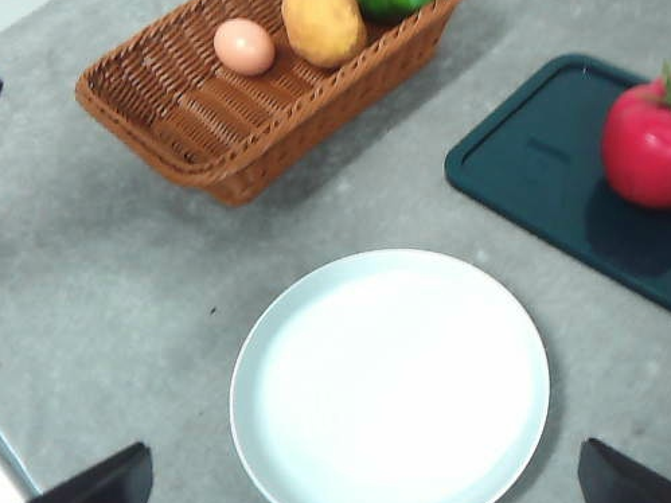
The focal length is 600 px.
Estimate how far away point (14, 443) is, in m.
0.394
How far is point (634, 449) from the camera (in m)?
0.326
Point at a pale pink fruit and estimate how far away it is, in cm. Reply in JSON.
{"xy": [244, 49], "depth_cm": 50.6}
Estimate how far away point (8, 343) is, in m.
0.439
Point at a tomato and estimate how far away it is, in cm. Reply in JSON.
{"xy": [667, 143], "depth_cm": 35.0}
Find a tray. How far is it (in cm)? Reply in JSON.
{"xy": [557, 182], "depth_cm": 42.5}
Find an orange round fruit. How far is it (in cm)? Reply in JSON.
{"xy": [324, 23], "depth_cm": 46.0}
